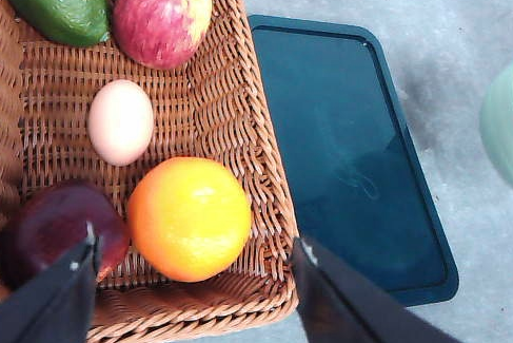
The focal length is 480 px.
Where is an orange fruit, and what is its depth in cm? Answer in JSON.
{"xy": [189, 210], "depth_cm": 27.9}
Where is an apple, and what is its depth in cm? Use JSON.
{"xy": [162, 1], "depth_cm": 32.3}
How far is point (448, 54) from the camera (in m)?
0.546
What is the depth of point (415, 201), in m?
0.436
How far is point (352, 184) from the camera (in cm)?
41.9
